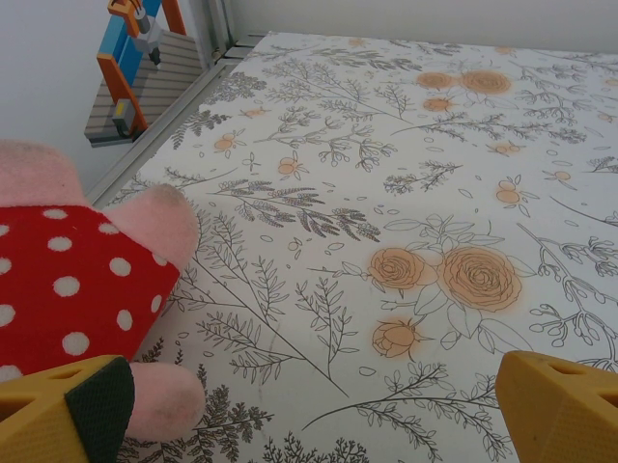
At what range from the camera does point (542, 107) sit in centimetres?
28.6

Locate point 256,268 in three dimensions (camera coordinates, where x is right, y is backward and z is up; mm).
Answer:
(-26, -205, -20)

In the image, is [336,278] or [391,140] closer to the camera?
[336,278]

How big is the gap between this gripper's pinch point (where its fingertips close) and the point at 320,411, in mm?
73

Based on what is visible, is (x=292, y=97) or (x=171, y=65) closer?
(x=292, y=97)

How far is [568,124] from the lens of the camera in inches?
10.59

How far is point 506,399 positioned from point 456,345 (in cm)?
8.3

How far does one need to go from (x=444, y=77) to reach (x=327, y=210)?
18.6 centimetres

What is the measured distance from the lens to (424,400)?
15.5 cm

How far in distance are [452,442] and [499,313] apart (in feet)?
0.212

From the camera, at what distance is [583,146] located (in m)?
0.252

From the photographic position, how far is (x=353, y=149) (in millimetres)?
267

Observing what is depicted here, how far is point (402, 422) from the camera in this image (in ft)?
0.492

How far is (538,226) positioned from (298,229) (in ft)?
0.440

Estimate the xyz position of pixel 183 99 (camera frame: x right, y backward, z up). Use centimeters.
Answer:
(-11.8, -36.9, 12.9)

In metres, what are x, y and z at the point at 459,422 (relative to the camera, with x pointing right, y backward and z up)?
(0.061, -0.148, -0.075)

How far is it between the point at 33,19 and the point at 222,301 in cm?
24.9

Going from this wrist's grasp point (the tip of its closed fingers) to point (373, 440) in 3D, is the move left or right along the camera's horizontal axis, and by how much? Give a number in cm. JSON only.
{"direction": "right", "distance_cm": 2.5}

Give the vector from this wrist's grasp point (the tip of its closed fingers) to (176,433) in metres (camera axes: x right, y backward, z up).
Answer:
(-0.043, -0.027, -0.030)

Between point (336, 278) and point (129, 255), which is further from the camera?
point (336, 278)

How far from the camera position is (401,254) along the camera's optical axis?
20.5 cm

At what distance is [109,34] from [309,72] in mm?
178

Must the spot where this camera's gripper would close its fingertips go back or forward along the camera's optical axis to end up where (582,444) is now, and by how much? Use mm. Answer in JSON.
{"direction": "back", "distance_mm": 28}

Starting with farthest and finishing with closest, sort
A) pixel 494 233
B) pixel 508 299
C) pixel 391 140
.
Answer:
pixel 391 140 → pixel 494 233 → pixel 508 299

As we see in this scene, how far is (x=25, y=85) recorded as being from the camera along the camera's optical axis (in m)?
0.269

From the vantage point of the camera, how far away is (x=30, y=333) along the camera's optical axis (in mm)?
120

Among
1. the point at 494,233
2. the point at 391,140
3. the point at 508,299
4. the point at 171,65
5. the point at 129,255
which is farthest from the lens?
the point at 171,65
